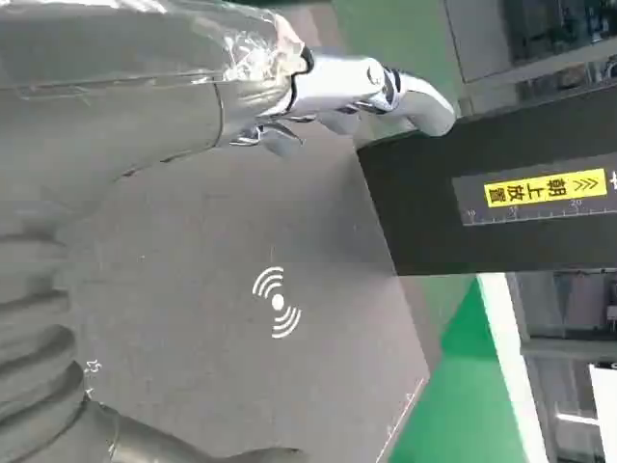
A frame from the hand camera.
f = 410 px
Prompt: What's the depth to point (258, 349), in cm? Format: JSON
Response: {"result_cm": 30.2}

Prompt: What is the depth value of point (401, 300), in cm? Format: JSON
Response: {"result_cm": 46.7}

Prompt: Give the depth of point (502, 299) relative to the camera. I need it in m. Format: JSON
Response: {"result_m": 2.893}

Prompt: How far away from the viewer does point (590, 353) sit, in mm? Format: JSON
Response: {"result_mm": 2592}

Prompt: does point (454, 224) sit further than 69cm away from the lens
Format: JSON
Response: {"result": false}

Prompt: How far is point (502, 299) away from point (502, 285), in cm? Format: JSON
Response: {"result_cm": 10.6}

